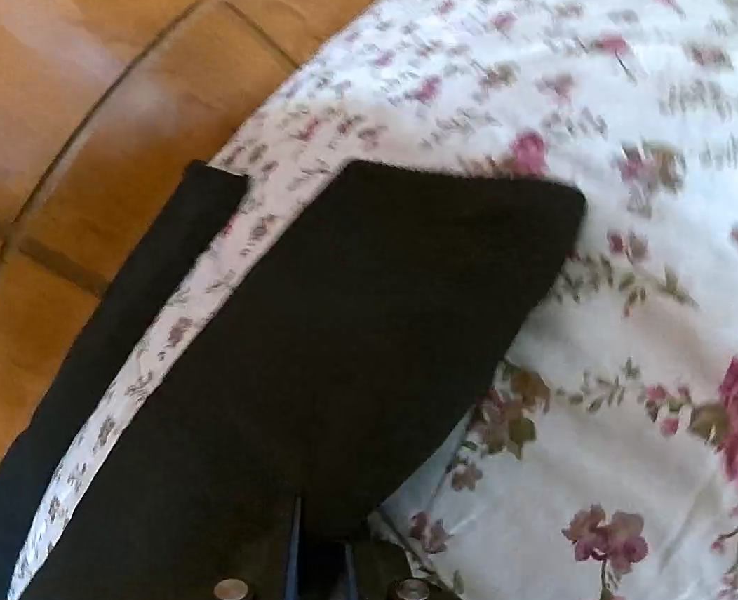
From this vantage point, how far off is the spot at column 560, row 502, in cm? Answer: 9 centimetres or so.
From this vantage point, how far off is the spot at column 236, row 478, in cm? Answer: 14 centimetres or so.
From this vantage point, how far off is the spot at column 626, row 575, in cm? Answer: 7 centimetres or so.
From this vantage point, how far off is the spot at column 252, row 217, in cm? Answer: 32 centimetres or so.
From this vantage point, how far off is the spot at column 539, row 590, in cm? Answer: 8 centimetres or so.
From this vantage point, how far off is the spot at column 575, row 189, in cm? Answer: 14 centimetres or so.
